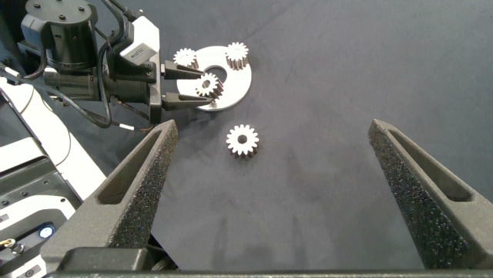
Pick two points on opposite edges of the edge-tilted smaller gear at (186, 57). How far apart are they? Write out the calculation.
True span ≈ 4.0 cm
Opposite edges: (175, 54), (197, 60)
Span in pixels = √((197 − 175)² + (60 − 54)²) = 23 px
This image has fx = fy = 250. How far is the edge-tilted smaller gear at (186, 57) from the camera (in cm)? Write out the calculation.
Depth = focal length × true span ÷ span in pixels = 250 × 4.0 ÷ 23 = 43.5 cm
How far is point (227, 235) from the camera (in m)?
0.37
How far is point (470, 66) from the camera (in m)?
0.45
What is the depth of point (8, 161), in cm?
44.6
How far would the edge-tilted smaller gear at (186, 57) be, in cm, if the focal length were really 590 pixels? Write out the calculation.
Depth = focal length × true span ÷ span in pixels = 590 × 4.0 ÷ 23 = 102.6 cm
